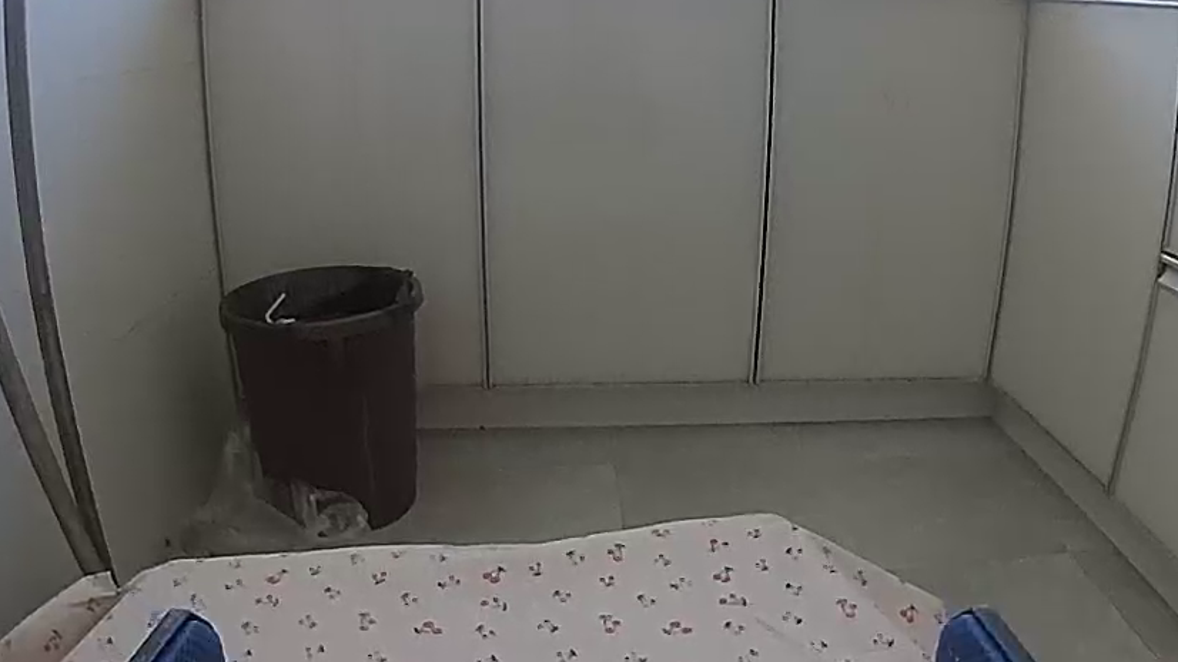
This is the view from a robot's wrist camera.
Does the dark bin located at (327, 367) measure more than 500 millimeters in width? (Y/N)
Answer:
N
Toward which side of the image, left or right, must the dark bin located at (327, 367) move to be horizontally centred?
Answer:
right
